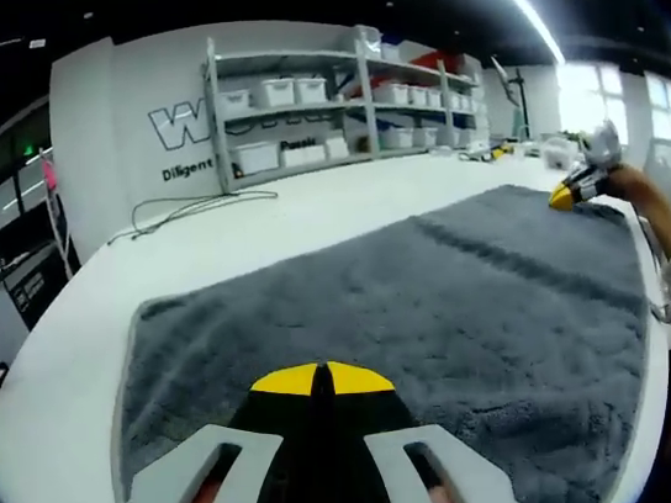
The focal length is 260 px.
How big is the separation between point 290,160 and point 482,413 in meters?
2.566

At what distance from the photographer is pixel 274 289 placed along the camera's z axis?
0.226m

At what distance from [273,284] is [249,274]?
4.1 cm

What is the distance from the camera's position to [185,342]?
16.4cm

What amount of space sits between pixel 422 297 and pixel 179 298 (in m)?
0.219

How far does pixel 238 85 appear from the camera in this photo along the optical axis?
2.169 meters

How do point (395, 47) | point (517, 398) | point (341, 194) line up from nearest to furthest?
point (517, 398)
point (341, 194)
point (395, 47)

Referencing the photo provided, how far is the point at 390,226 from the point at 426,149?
3155 mm

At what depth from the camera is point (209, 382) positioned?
0.425ft

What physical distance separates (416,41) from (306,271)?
4.864 meters

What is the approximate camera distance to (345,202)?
51.3 cm

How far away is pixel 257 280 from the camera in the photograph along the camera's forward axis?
245 mm

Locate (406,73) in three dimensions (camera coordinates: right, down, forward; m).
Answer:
(0.988, -2.376, 2.829)

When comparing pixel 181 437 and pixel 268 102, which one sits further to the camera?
pixel 268 102

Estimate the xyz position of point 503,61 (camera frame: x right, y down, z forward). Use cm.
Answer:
(364.4, -397.1, 353.2)

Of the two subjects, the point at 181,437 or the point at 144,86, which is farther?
the point at 144,86

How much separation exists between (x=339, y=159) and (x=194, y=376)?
2616 mm

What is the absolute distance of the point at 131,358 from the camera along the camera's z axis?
14.4 cm

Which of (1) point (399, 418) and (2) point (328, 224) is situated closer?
(1) point (399, 418)

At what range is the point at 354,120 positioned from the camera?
303.1cm

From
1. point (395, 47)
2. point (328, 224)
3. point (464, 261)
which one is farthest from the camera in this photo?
point (395, 47)

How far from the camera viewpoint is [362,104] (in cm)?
232.8

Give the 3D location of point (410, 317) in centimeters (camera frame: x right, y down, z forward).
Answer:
(5.1, 4.5, 17.0)
